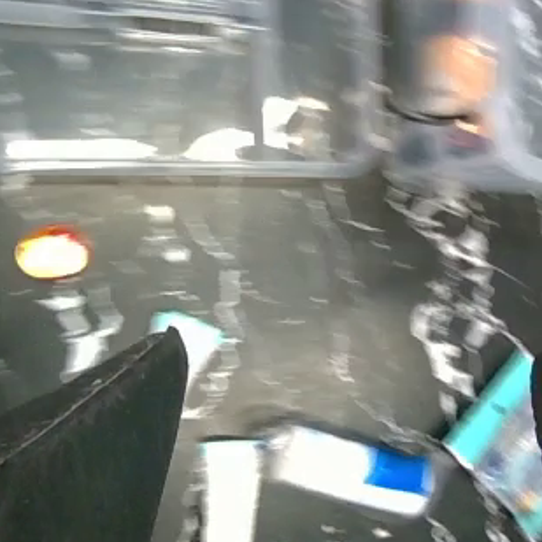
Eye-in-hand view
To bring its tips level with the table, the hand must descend 216 millimeters.
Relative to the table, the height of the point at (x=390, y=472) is 31 millimeters.
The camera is 353 millimeters above the table.
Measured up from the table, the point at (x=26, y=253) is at 0 millimeters.
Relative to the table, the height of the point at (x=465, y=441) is 15 millimeters.
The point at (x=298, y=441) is 24 millimeters above the table.
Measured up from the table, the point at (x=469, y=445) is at 16 millimeters.
